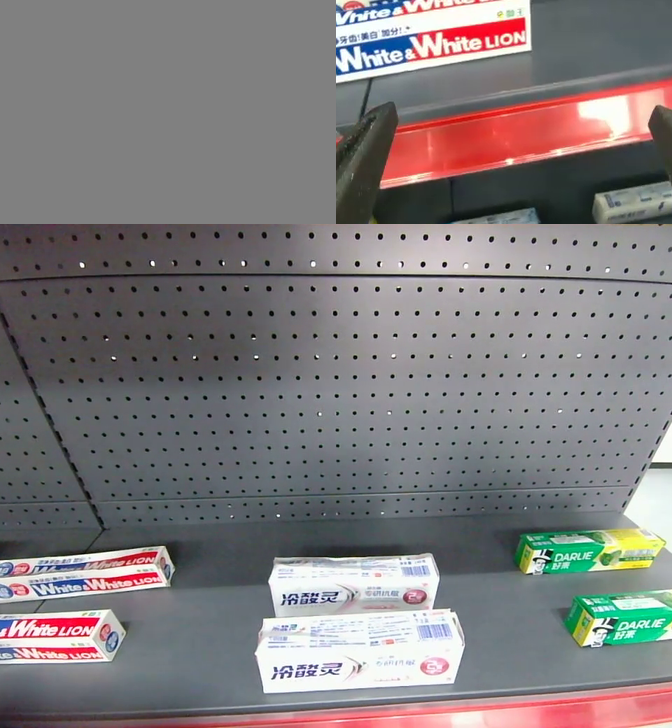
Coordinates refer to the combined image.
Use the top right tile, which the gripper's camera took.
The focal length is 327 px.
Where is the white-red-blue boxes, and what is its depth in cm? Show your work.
Pixel: (384, 50)
Endpoints: (379, 8), (389, 74)
Span in the image = sqrt((389 - 379)**2 + (74 - 8)**2) = 67 px
True span ~ 5.0 cm
Depth = focal length * true span / span in the image = 327 * 5.0 / 67 = 24.4 cm
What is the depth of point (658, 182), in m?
0.616
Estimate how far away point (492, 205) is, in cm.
66.7
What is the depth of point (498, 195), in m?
0.682
